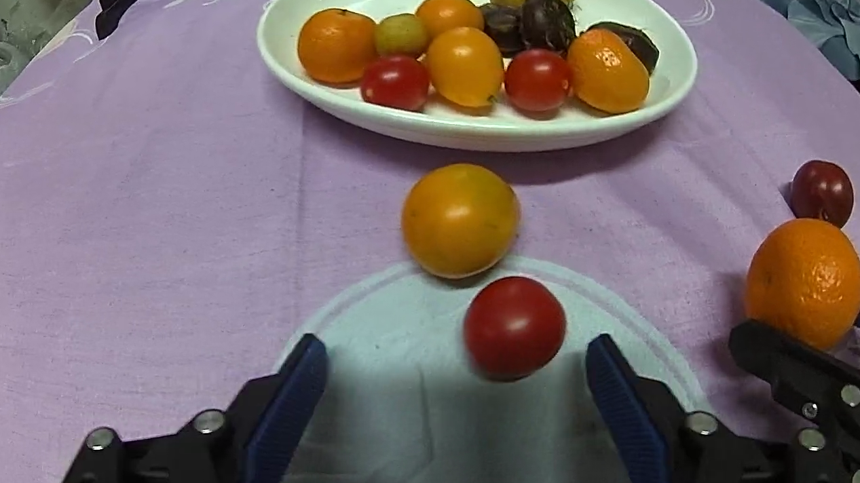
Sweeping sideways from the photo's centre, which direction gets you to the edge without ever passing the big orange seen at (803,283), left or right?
Left
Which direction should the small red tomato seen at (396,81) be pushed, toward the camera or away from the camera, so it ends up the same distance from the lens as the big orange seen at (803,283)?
Toward the camera
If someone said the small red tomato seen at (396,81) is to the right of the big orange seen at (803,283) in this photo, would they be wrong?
Yes
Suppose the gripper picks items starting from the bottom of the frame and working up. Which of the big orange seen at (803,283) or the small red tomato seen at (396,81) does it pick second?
The small red tomato
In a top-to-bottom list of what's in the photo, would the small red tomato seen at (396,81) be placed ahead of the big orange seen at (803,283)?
Yes
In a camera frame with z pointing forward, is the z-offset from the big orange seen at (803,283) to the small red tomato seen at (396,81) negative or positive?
Positive
